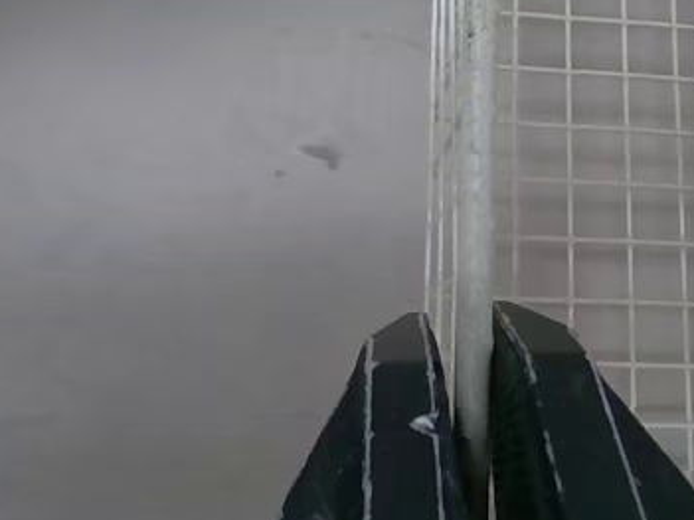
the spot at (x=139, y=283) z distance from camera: 18 centimetres.
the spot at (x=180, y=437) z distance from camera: 17 centimetres.
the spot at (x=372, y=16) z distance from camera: 19 centimetres.
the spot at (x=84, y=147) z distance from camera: 18 centimetres.
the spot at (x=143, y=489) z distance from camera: 17 centimetres.
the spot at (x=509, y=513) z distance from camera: 7 centimetres.
